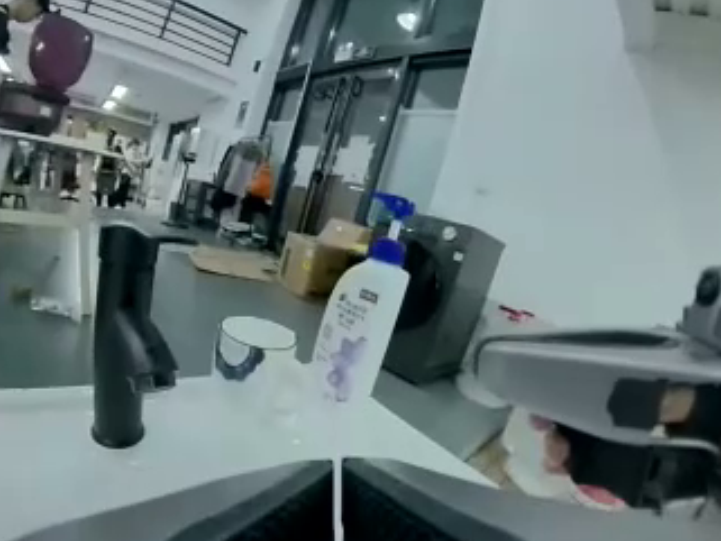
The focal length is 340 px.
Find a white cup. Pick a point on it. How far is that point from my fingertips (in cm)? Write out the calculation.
Where the fingertips would meet: pixel (354, 444), depth ≈ 11.0 cm
White cup: pixel (254, 360), depth ≈ 28.8 cm
Forward = object depth − fingertip depth = 28.8 − 11.0 = 17.8 cm
Right of the fingertips ≈ -7.5 cm
Down from the fingertips ≈ 0.9 cm
Straight-line distance = √(forward² + right² + down²) = √(17.8² + (-7.5)² + 0.9²) = 19.3 cm
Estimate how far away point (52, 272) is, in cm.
168.9
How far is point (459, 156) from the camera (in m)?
2.379
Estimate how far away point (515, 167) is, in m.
2.082
